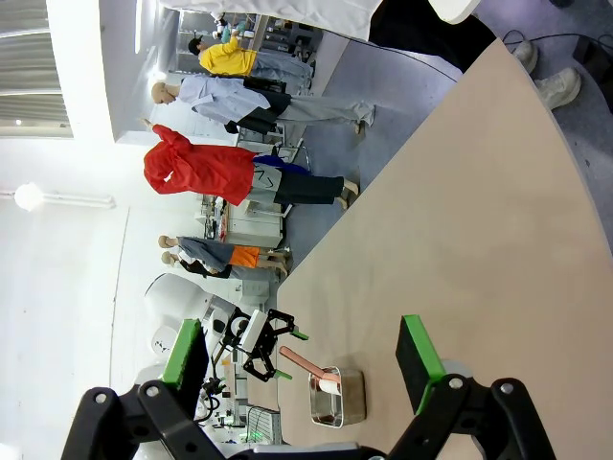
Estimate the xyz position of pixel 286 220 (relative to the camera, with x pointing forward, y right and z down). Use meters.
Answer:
(4.892, -0.303, -0.195)

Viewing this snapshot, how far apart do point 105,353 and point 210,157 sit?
3.50m

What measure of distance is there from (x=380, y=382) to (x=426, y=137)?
44.1cm

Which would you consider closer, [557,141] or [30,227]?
[557,141]

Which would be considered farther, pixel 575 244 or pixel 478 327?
pixel 478 327

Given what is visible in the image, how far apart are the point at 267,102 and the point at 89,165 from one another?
323.4 centimetres

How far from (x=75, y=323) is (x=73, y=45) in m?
3.63

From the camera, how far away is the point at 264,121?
2260 millimetres

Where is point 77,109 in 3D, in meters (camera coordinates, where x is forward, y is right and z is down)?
(3.028, -2.525, -1.364)

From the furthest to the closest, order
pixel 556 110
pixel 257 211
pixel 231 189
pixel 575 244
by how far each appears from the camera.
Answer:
pixel 257 211 → pixel 231 189 → pixel 556 110 → pixel 575 244

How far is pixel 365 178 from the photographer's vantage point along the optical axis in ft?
8.27

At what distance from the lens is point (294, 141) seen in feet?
14.12

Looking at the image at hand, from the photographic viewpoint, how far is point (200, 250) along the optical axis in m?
4.47

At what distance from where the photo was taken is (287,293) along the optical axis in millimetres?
1220

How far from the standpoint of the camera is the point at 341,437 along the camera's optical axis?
69.6cm

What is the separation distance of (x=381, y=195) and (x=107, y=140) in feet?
13.04

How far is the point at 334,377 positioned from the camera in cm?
65.7

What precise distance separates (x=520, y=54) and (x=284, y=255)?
3940 millimetres

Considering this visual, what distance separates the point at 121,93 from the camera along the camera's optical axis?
3.27 m

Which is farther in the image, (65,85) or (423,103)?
(65,85)

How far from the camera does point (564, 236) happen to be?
11.39 inches

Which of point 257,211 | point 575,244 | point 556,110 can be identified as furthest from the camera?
point 257,211

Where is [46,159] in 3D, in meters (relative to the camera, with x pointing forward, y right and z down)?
(3.713, -3.580, -1.027)
